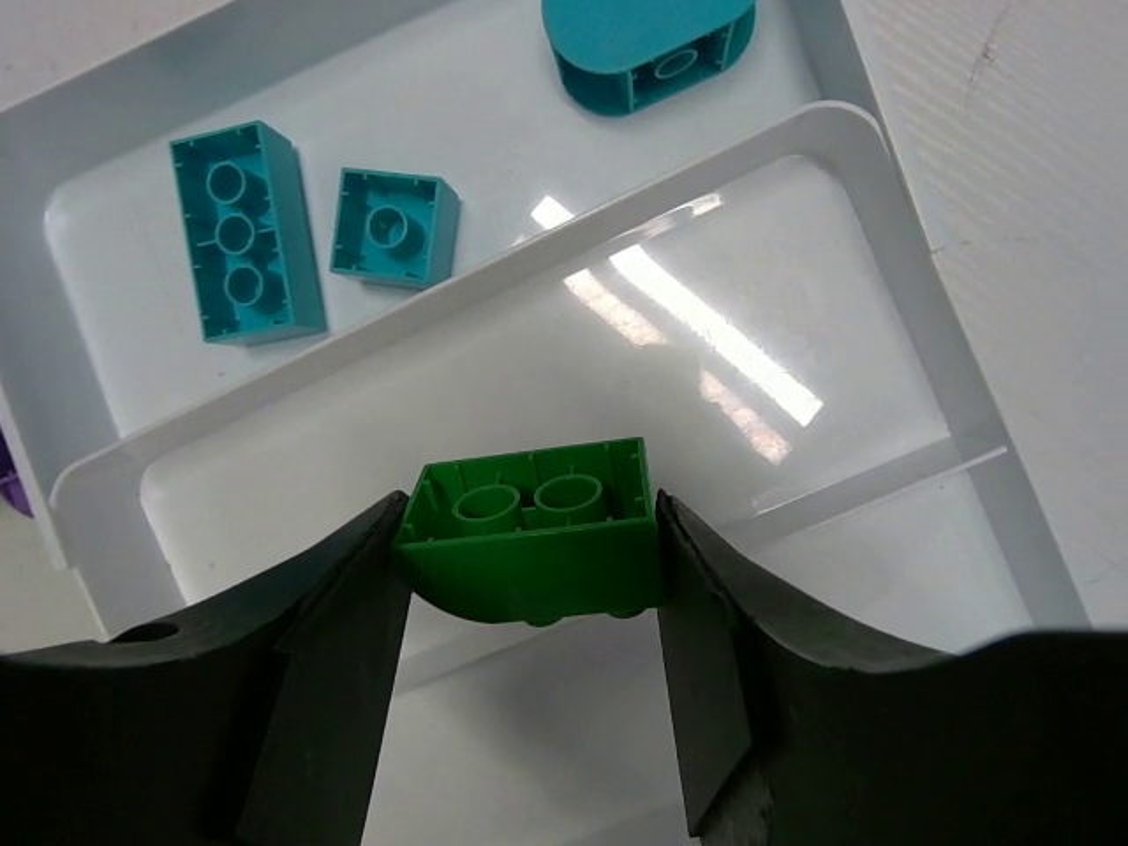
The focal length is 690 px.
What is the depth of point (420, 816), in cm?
24.0
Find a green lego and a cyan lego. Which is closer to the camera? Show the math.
Green lego: at (541, 536), depth ≈ 11.7 cm
Cyan lego: at (237, 175), depth ≈ 21.6 cm
Compare the depths: 11.7 < 21.6
Closer to the camera: green lego
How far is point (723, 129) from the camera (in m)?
0.213
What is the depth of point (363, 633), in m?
0.110
